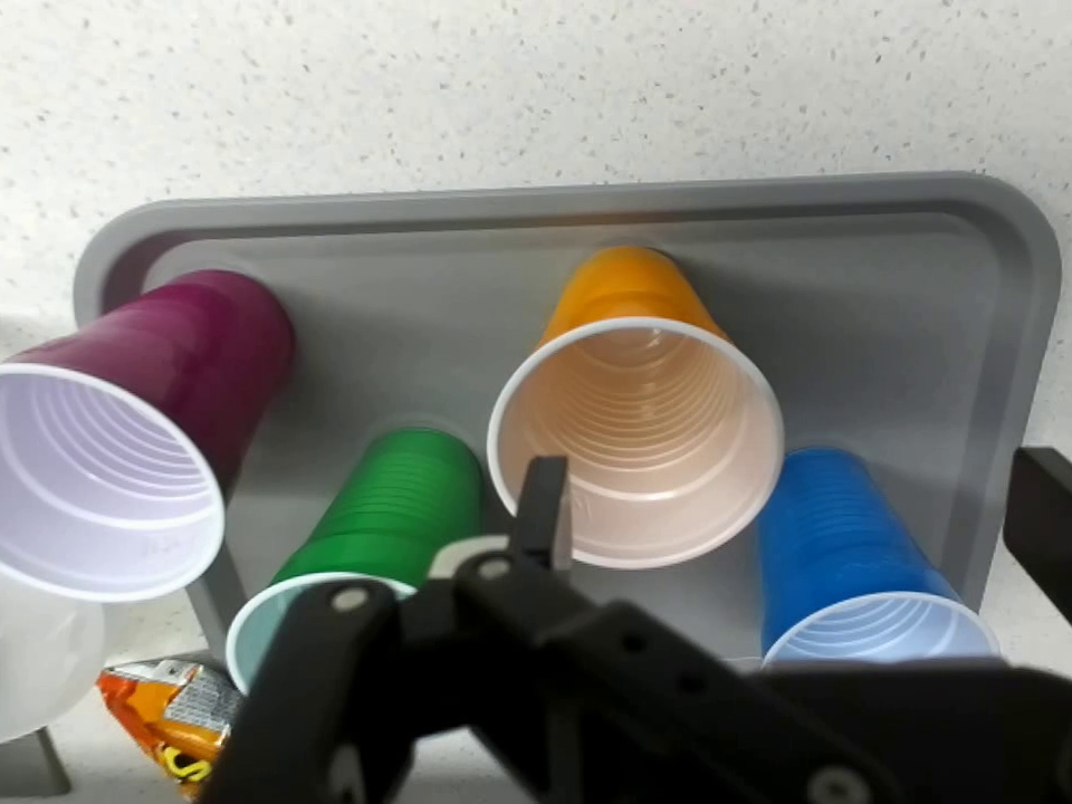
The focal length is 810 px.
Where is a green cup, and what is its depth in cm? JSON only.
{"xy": [402, 509], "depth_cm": 32.3}
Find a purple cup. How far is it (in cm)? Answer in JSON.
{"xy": [79, 439], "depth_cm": 30.3}
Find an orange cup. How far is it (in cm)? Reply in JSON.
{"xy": [635, 394], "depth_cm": 35.4}
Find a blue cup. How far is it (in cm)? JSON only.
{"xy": [859, 599], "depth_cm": 29.1}
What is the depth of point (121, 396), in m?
0.239
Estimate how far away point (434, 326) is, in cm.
36.2
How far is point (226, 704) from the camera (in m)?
0.427
